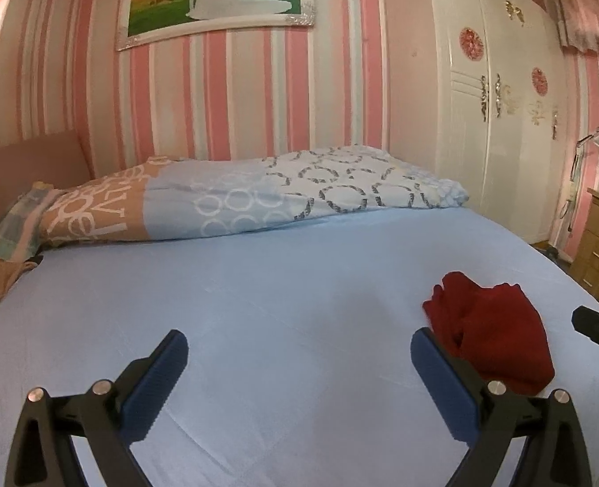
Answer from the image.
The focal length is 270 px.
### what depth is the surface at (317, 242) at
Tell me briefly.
79.6 centimeters from the camera.

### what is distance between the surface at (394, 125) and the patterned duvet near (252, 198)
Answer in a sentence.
They're about 130.7 centimeters apart.

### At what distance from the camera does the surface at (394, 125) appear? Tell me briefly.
About 166.8 centimeters from the camera.

